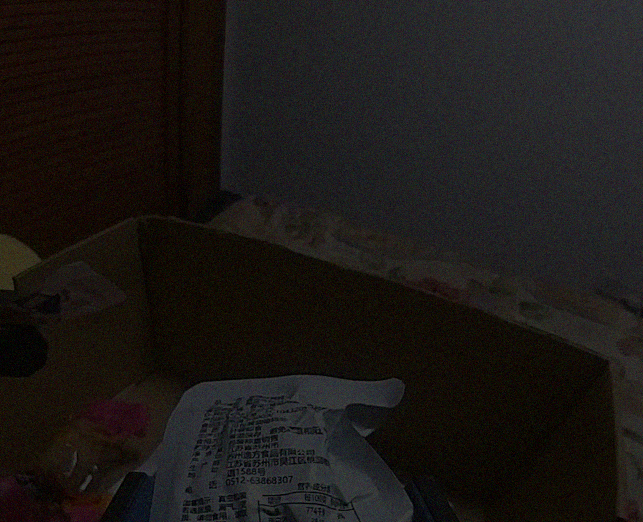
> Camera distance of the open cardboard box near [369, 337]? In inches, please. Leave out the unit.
10.7
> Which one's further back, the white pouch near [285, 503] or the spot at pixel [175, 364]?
spot at pixel [175, 364]
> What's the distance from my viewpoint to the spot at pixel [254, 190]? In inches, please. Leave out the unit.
91.1
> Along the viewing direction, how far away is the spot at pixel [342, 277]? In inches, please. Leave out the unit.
10.6
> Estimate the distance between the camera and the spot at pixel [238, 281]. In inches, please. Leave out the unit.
11.7
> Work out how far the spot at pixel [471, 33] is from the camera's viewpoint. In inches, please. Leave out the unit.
65.4
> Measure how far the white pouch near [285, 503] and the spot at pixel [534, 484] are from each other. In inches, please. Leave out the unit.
7.5
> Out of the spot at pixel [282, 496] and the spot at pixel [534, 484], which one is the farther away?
spot at pixel [534, 484]
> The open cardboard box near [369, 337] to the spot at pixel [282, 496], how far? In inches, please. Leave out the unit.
7.0
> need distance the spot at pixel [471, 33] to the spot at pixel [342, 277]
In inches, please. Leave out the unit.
68.6
